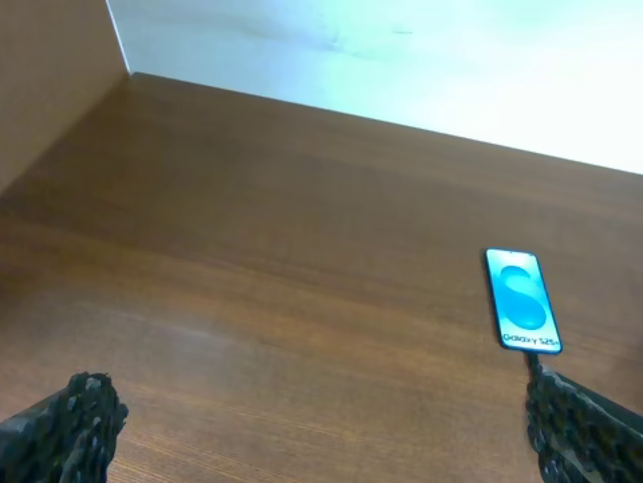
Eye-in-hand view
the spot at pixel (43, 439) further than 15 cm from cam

no

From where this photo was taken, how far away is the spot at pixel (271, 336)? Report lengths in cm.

51.2

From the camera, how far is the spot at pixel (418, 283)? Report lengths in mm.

581

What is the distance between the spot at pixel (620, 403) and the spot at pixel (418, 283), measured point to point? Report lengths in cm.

26.7

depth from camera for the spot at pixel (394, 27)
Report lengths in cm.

70.6

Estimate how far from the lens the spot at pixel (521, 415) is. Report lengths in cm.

47.3

